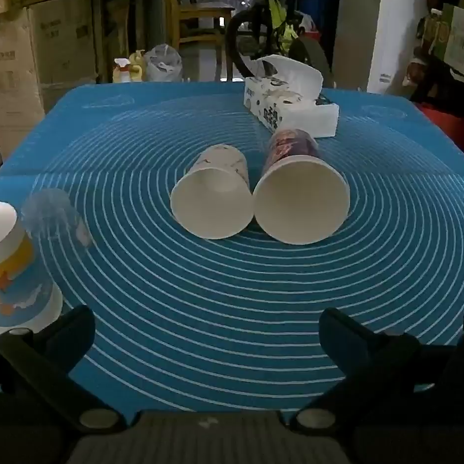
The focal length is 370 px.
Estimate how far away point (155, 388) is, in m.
0.21
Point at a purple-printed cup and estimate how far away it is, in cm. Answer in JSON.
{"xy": [299, 190], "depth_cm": 29.2}
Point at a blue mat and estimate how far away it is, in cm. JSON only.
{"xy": [208, 295], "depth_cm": 27.4}
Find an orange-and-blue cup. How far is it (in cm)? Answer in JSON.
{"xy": [5, 270], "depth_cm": 20.0}
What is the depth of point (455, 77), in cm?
85.3
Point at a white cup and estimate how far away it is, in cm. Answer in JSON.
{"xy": [213, 190], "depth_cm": 30.1}
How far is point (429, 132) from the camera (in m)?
0.54
